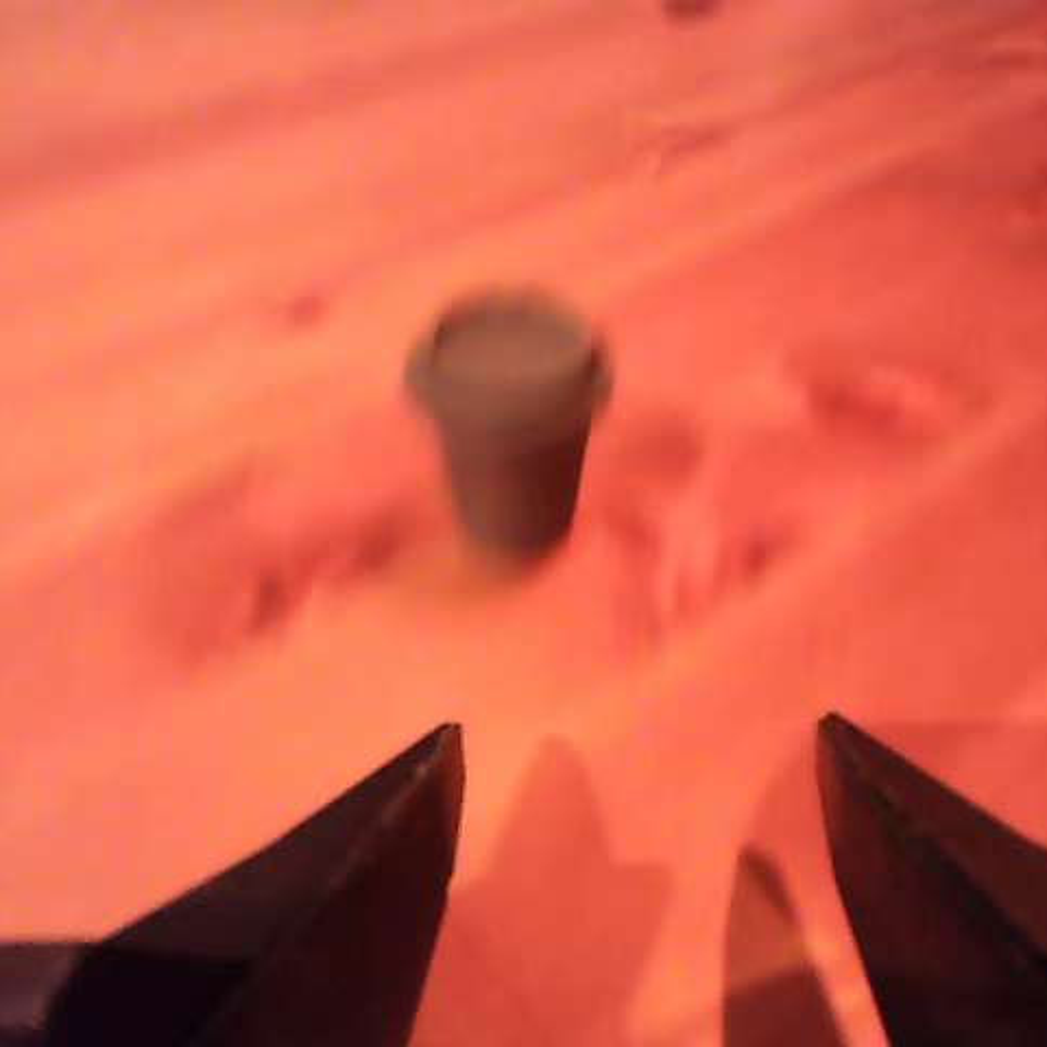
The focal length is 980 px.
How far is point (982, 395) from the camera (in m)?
0.228
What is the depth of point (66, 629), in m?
0.172
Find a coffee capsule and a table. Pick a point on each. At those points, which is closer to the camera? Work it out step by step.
Coffee capsule: at (513, 417), depth ~ 16.3 cm
Table: at (984, 437), depth ~ 21.7 cm
Compare the depths: 16.3 < 21.7
Closer: coffee capsule
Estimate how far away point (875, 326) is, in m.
0.249
